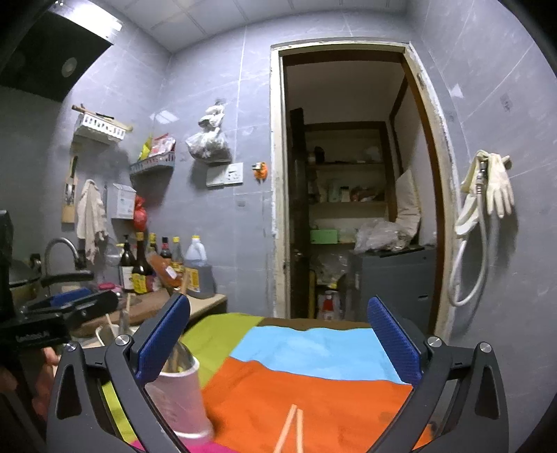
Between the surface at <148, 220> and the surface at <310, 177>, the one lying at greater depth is the surface at <310, 177>.
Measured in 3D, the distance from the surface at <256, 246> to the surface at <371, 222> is eight hundred eighteen millimetres.
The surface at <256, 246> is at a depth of eight hundred thirty-four millimetres.
